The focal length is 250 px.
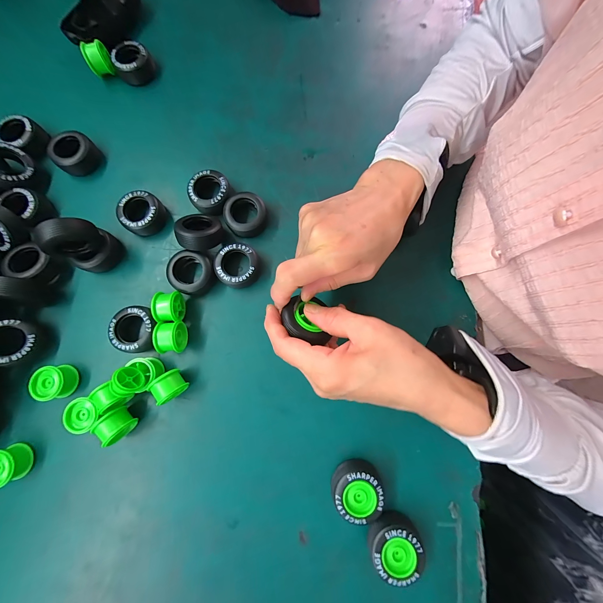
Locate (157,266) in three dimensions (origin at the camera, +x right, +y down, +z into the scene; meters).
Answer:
(-0.171, -0.042, 0.300)

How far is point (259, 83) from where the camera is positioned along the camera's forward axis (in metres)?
0.348

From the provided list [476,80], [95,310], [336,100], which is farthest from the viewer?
[336,100]

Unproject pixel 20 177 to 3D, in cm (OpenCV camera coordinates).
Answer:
(-32.5, -14.4, 29.3)

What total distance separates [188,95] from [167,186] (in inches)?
5.25

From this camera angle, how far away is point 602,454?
6.83 inches

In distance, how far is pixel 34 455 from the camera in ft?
0.862

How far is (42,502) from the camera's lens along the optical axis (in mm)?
254

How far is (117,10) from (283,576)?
69.9 cm

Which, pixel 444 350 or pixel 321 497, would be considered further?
pixel 321 497

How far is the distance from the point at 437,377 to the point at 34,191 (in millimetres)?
462

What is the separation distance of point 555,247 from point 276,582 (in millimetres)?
379

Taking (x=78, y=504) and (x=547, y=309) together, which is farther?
(x=78, y=504)

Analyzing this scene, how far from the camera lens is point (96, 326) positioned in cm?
29.0

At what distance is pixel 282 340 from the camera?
0.200 metres

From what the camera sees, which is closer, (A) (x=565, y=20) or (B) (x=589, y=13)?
(B) (x=589, y=13)

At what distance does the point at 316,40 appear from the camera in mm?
350

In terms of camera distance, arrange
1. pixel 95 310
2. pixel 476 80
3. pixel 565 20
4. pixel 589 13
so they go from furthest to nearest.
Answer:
pixel 95 310 > pixel 476 80 > pixel 565 20 > pixel 589 13

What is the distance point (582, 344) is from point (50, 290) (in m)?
0.494

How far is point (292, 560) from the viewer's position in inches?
9.76

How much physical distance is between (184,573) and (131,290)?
0.296 meters

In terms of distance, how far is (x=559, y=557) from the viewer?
54.0 cm

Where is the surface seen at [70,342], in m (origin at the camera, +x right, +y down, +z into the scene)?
(-0.260, 0.047, 0.285)
